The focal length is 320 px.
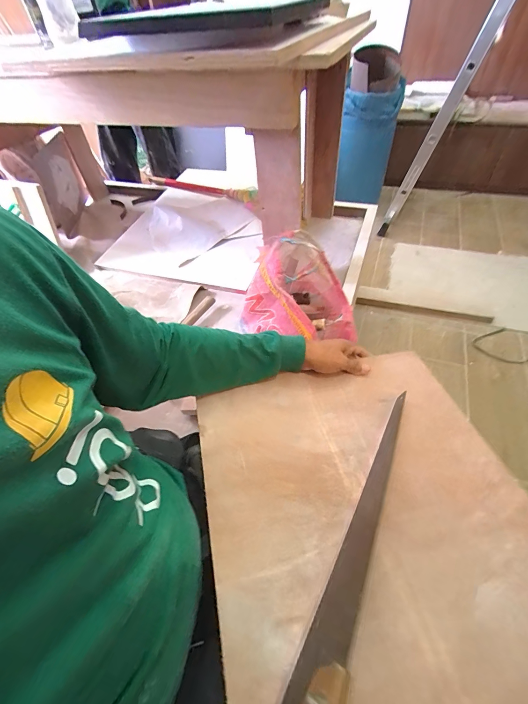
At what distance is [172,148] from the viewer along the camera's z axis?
1.58 meters

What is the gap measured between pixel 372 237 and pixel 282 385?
63.74 inches

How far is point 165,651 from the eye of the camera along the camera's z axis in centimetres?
29.8

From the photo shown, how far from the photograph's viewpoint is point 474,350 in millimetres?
1262

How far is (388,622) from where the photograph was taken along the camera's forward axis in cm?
34.9

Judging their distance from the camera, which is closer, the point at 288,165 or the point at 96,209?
the point at 288,165

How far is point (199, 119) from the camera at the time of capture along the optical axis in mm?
658

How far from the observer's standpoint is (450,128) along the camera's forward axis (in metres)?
1.98

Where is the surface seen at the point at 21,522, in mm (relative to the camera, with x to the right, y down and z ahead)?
(-147, 103, 191)

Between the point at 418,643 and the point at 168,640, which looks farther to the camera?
the point at 418,643

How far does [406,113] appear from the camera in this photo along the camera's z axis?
210.8cm

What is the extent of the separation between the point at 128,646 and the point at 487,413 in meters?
1.25

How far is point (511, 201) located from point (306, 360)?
2.39m

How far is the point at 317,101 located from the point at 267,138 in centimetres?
54.6

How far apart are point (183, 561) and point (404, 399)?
1.384ft

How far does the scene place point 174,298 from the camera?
1.00 metres

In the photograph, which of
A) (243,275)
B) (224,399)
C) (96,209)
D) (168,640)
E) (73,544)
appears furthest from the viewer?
(96,209)

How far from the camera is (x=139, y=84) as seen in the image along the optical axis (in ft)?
2.16

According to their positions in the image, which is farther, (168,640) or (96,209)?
(96,209)

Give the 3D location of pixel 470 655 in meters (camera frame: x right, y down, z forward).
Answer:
(0.220, 0.324, 0.337)

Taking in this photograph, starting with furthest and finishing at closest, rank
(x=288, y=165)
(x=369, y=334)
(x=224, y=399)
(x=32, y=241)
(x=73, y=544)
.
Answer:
(x=369, y=334) → (x=288, y=165) → (x=224, y=399) → (x=32, y=241) → (x=73, y=544)

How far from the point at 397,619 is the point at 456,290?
146.3cm

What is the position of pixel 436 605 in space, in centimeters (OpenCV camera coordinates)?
(20.0, 29.3, 36.4)
